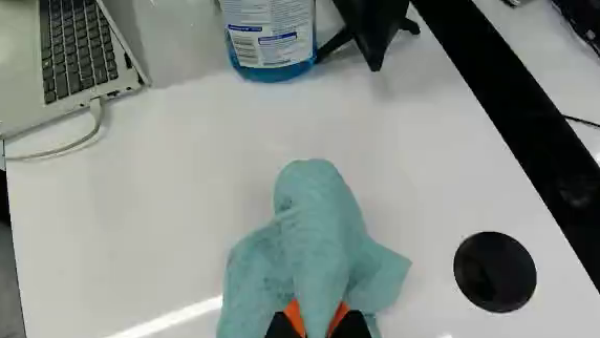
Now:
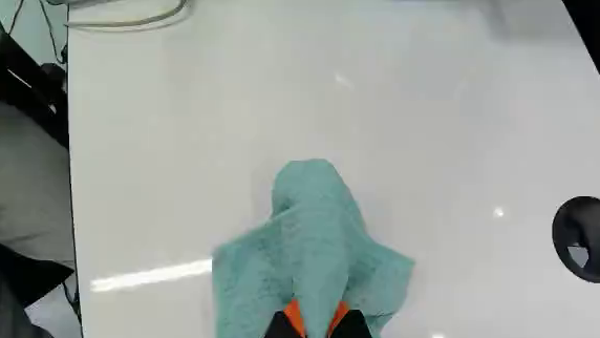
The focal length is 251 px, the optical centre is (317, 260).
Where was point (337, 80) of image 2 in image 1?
[241, 169]
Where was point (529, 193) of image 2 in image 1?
[426, 240]
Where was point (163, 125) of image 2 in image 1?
[92, 238]
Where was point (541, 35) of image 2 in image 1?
[423, 86]
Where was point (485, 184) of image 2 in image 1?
[384, 239]
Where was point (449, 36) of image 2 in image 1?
[337, 108]
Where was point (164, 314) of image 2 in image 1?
out of view
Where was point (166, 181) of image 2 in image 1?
[99, 289]
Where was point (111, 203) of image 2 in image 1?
[55, 317]
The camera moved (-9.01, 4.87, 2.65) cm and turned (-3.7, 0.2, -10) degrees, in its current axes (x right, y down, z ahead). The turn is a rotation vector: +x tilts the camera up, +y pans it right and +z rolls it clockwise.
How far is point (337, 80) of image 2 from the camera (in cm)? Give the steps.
Same point in image 1: (241, 169)
Lens distortion: small
Corrected for the turn = (241, 169) rotated by (3.7, -0.2, 10) degrees = (257, 138)
Shift in x = 257 - 337 = -80 px
Pixels from centre = 257 - 317 = -60 px
Depth = (focal length * move right - pixels from centre * move ahead) / shift = (251 * (-9.01) - (-60) * 2.65) / (-80) = (-2261.51 - (-159)) / (-80) = -2102.51 / (-80) = 26.3 cm
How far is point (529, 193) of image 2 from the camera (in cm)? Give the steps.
Same point in image 1: (426, 240)
Lens distortion: small
Corrected for the turn = (426, 240) rotated by (3.7, -0.2, 10) degrees = (429, 243)
Shift in x = 429 - 529 = -100 px
Pixels from centre = 429 - 317 = 112 px
Depth = (focal length * move right - pixels from centre * move ahead) / shift = (251 * (-9.01) - 112 * 2.65) / (-100) = (-2261.51 - 296.8) / (-100) = -2558.31 / (-100) = 25.6 cm
